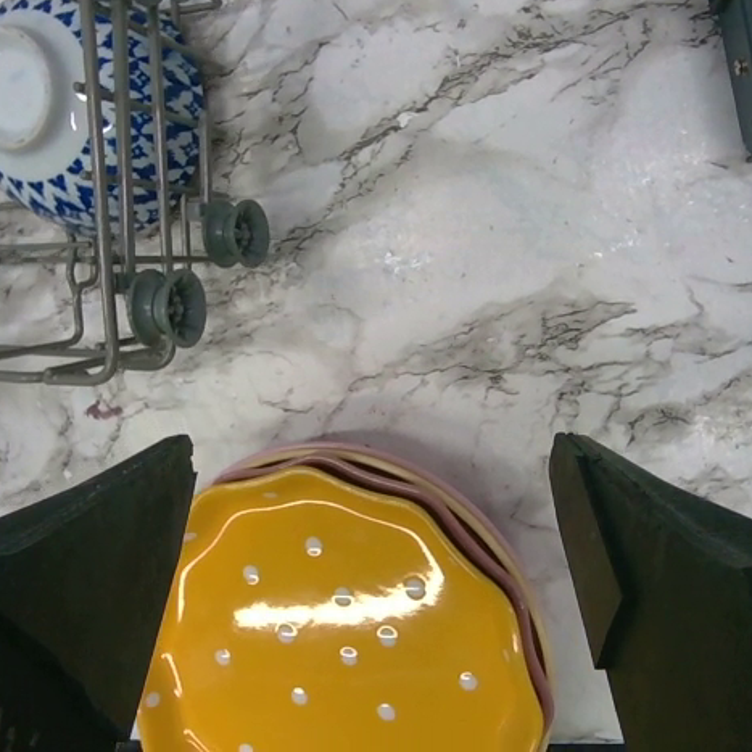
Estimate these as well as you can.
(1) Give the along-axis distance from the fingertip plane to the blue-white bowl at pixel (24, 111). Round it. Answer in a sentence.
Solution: In the pointing direction, the distance still to close between the jaws and the blue-white bowl is 17 cm.
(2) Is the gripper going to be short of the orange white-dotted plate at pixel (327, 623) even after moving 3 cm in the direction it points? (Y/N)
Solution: N
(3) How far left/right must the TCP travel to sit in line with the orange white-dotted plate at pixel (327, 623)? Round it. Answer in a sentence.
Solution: The sideways correction needed to align the end effector with the orange white-dotted plate at pixel (327, 623) is 3 cm to the left.
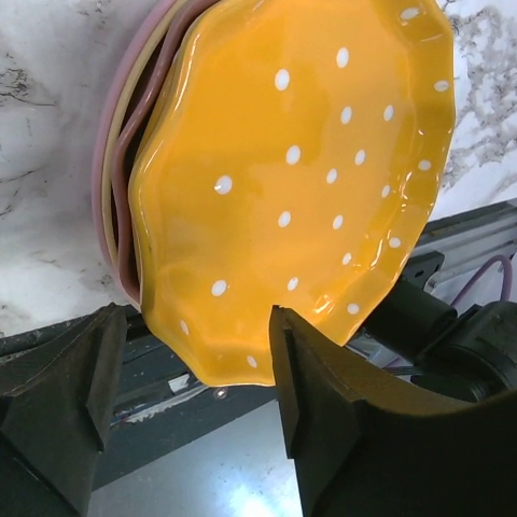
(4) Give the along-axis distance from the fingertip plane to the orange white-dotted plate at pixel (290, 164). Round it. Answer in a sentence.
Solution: In the pointing direction, the distance still to close between the jaws and the orange white-dotted plate is 7 cm.
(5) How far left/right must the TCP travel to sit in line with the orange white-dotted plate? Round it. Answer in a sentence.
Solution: The sideways correction needed to align the end effector with the orange white-dotted plate is 4 cm to the right.
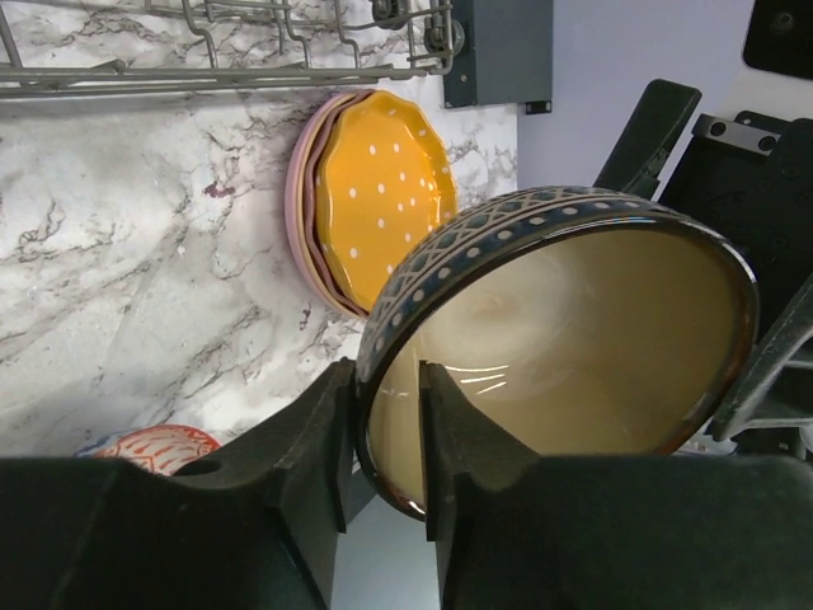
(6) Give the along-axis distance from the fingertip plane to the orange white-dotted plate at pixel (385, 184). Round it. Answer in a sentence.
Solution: In the pointing direction, the distance still to close between the jaws and the orange white-dotted plate is 28 cm.
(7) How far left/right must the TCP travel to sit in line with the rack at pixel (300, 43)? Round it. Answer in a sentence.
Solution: The sideways correction needed to align the end effector with the rack is 8 cm to the left.
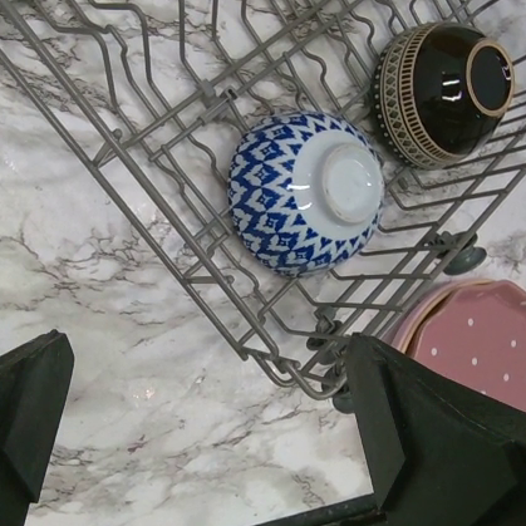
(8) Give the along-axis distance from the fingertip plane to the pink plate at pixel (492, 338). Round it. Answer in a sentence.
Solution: In the pointing direction, the distance still to close between the jaws and the pink plate at pixel (492, 338) is 15 cm.
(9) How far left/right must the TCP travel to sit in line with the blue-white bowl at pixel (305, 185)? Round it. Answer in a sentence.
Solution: The sideways correction needed to align the end effector with the blue-white bowl is 5 cm to the right.
